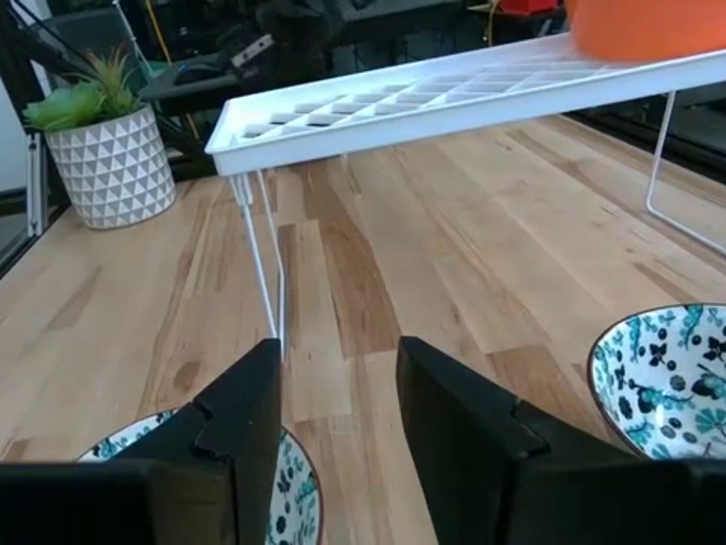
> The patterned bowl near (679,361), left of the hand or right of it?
Right.
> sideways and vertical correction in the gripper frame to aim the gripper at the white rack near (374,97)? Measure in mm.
Right by 41 millimetres and up by 51 millimetres.
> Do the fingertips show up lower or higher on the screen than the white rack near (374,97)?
Lower.
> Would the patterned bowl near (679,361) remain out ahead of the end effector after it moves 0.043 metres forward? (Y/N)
Y.
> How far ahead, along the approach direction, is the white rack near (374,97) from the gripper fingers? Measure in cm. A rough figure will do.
25 centimetres.
